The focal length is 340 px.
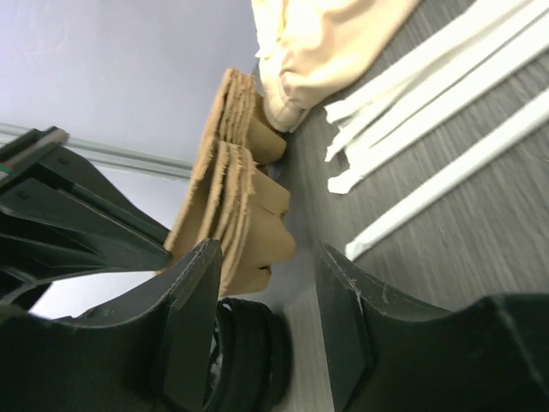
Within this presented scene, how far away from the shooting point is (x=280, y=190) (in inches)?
9.59

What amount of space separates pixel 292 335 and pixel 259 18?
304 mm

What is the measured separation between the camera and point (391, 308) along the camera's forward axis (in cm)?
7.6

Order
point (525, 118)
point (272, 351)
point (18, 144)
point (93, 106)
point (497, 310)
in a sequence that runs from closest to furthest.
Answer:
1. point (497, 310)
2. point (525, 118)
3. point (18, 144)
4. point (272, 351)
5. point (93, 106)

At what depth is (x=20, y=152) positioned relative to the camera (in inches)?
6.78

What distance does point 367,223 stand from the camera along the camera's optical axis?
7.78 inches

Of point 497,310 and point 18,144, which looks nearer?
point 497,310

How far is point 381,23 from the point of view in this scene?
20.5cm

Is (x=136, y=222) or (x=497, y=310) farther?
(x=136, y=222)

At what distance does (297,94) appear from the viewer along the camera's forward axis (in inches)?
10.10

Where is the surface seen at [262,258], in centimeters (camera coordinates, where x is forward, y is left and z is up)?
(21.6, 0.9, -3.3)

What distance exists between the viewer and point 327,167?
245mm

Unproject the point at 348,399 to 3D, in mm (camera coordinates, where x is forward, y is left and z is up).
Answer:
(89, -20, -51)

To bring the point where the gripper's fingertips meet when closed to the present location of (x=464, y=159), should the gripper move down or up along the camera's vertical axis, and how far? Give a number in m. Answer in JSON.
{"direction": "up", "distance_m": 0.039}

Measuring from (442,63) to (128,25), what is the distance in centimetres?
42.0

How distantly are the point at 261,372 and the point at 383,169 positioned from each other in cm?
15.8

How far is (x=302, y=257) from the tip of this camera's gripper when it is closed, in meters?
0.113

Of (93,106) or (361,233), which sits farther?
(93,106)

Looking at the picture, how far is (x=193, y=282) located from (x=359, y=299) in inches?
1.85

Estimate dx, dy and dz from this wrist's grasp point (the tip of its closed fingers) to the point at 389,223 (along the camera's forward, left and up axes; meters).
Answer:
(0.028, -0.064, 0.010)

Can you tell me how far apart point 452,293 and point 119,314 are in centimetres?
13.1

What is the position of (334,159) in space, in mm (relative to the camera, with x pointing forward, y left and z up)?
(239, -42, 34)

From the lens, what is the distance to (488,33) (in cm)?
14.0

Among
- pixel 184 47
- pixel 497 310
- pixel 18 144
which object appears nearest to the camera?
pixel 497 310

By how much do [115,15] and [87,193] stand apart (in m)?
0.354

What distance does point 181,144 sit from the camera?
64.9 centimetres

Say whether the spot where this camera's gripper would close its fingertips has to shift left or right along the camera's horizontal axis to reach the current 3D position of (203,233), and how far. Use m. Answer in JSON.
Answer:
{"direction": "left", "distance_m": 0.036}
